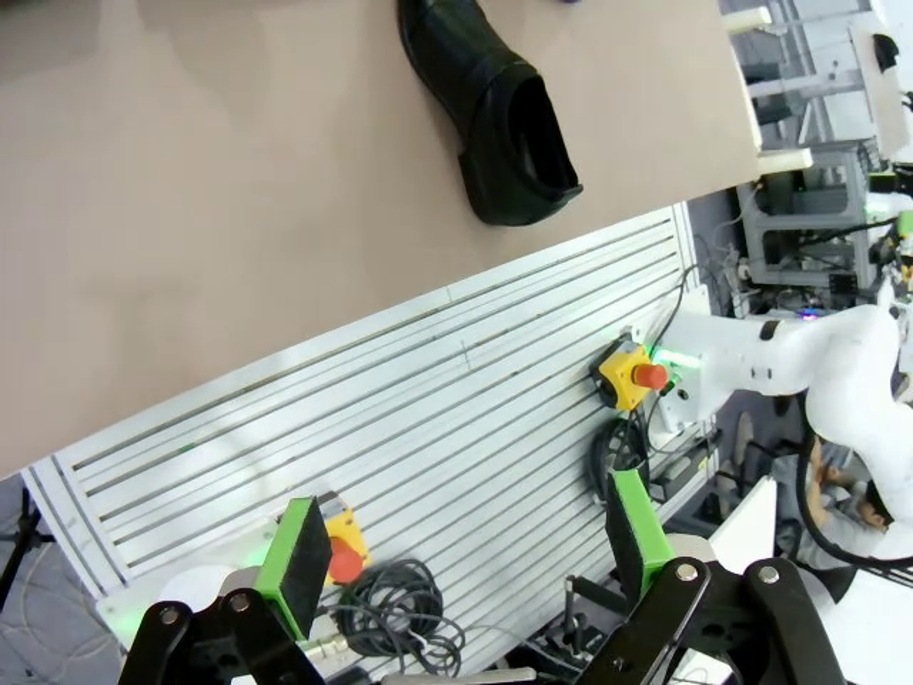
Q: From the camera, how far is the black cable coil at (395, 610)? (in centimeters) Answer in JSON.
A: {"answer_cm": 60.6}
